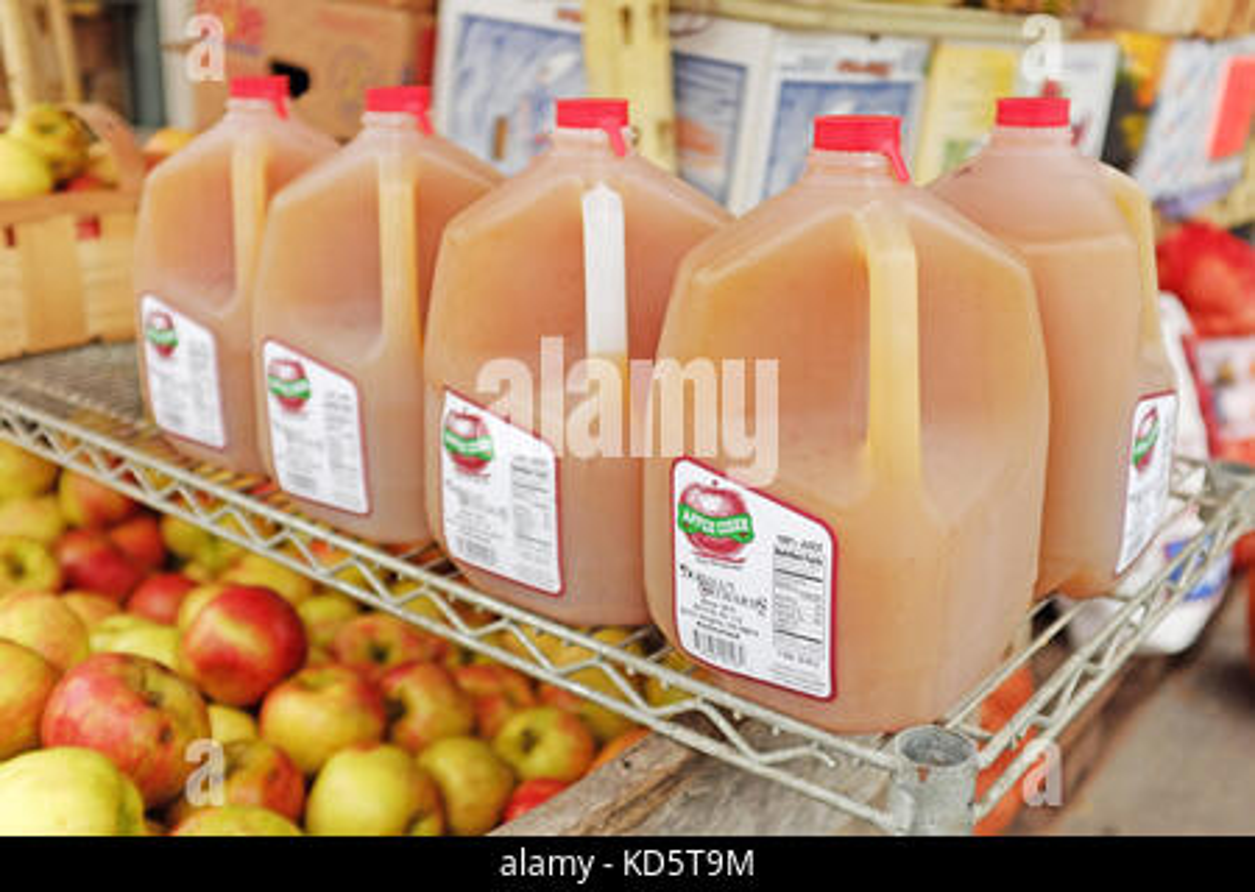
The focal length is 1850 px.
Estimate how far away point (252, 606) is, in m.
1.114
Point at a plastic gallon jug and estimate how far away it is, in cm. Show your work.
Pixel: (857, 447)
Opposite edges: (835, 726), (874, 118)
Span in the image = √((874 − 835)² + (726 − 118)²) = 609 px
Physical span ≈ 25.6 cm
Distance from the camera = focal length × physical span ÷ span in the image = 1850 × 25.6 ÷ 609 = 77.8 cm
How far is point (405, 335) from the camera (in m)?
0.924
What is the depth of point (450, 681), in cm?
114.9
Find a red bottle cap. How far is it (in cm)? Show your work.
Pixel: (863, 137)
Opposite edges: (815, 121), (899, 149)
Span in the image = √((899 − 815)² + (149 − 121)²) = 89 px
Physical span ≈ 3.7 cm
Distance from the camera = focal length × physical span ÷ span in the image = 1850 × 3.7 ÷ 89 = 76.9 cm
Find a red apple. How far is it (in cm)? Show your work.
Pixel: (129, 720)
Opposite edges: (59, 684), (193, 765)
Span in the image = √((193 − 59)² + (765 − 684)²) = 157 px
Physical span ≈ 8.4 cm
Distance from the camera = focal length × physical span ÷ span in the image = 1850 × 8.4 ÷ 157 = 99.0 cm
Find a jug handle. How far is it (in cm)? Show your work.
Pixel: (891, 344)
Opposite edges: (885, 204), (899, 483)
Span in the image = √((899 − 885)² + (483 − 204)²) = 279 px
Physical span ≈ 11.2 cm
Distance from the camera = focal length × physical span ÷ span in the image = 1850 × 11.2 ÷ 279 = 74.3 cm
